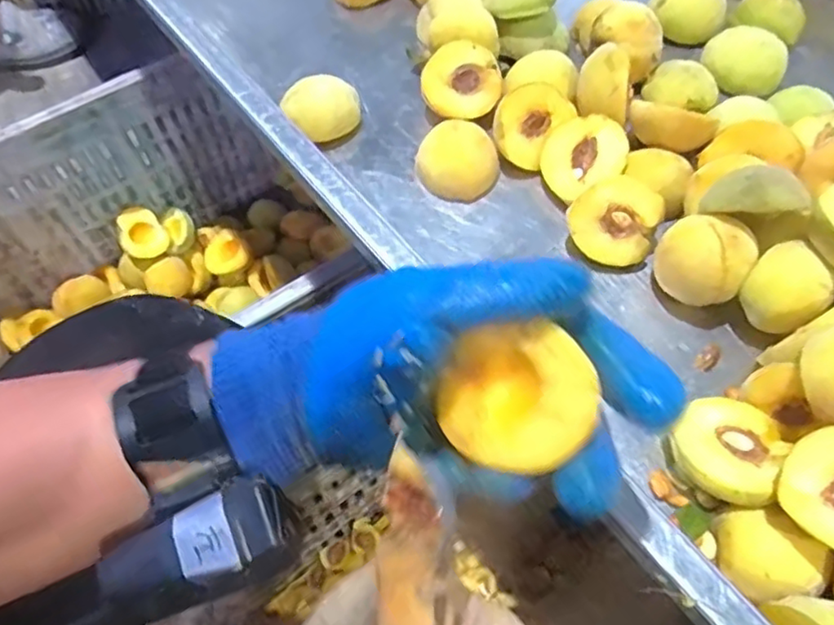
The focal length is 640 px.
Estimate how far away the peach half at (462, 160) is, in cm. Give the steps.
Edges: (414, 161), (499, 161)
True size ≈ 6.1 cm
Size in pixels = 499 − 414 = 85 px
Depth = focal length × true size / size in pixels = 640 × 6.1 / 85 = 45.9 cm
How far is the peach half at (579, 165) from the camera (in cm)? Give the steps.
Edges: (542, 178), (623, 128)
True size ≈ 6.8 cm
Size in pixels = √((623 − 542)² + (178 − 128)²) = 95 px
Depth = focal length × true size / size in pixels = 640 × 6.8 / 95 = 45.8 cm
